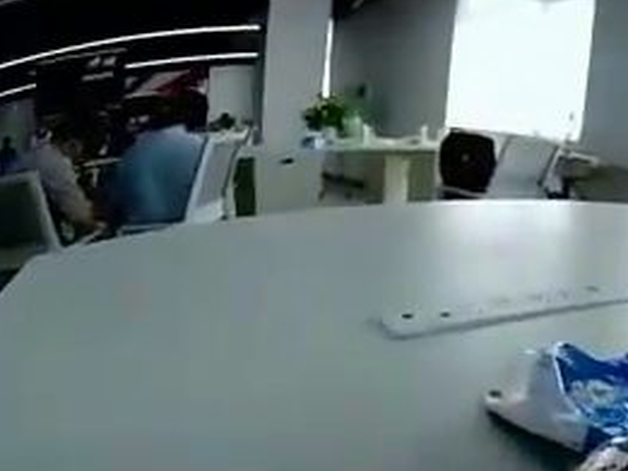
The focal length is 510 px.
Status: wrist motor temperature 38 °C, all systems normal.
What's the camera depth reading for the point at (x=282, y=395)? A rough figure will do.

325 mm.

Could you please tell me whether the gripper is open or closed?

Can't tell from this photo

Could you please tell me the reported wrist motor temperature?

The wrist motor temperature is reported as 38 °C.

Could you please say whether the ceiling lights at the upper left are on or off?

The ceiling lights at the upper left are on.

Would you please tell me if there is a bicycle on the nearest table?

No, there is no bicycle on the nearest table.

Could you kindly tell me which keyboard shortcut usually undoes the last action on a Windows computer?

Ctrl + Z

